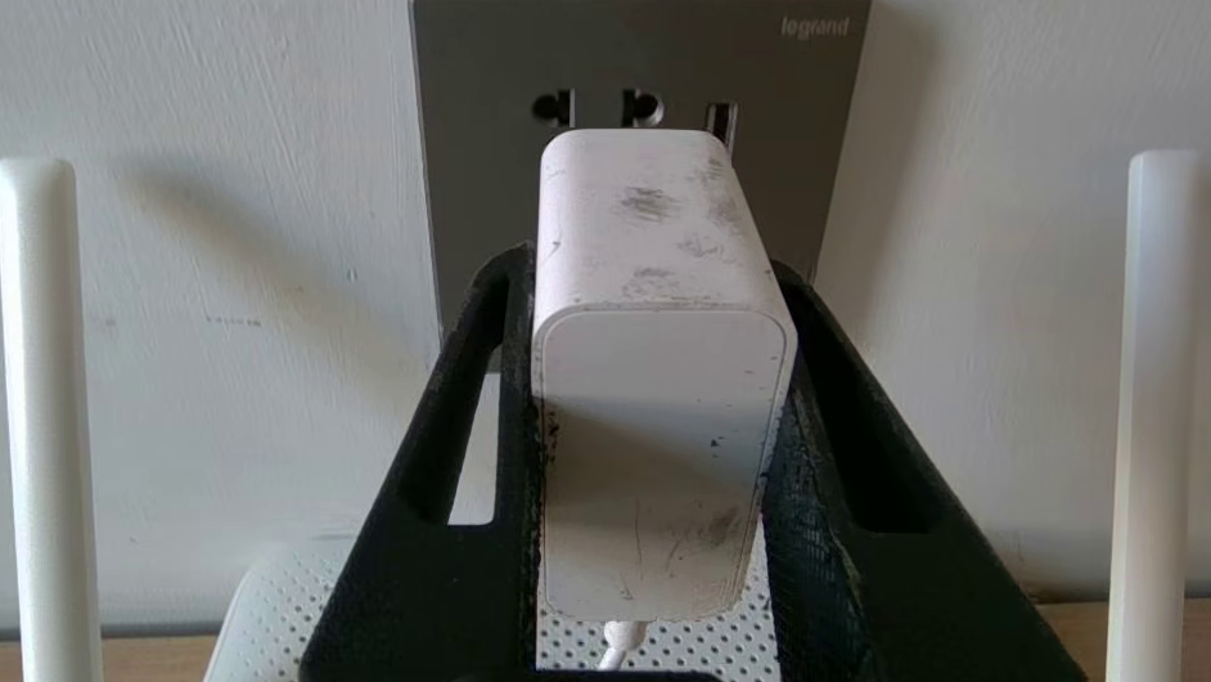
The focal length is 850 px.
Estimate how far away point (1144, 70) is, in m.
0.178
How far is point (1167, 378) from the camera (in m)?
0.171
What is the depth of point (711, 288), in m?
0.093
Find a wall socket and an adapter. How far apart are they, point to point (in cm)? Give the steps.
Wall socket: at (633, 59), depth ≈ 16.2 cm
Adapter: at (660, 380), depth ≈ 9.5 cm
Difference in the image plane ≈ 5.6 cm
Depth difference = 16.2 - 9.5 = 6.7 cm
Total distance = sqrt(difference in the image plane^2 + depth difference^2) = sqrt(5.6^2 + 6.7^2) = 8.7 cm
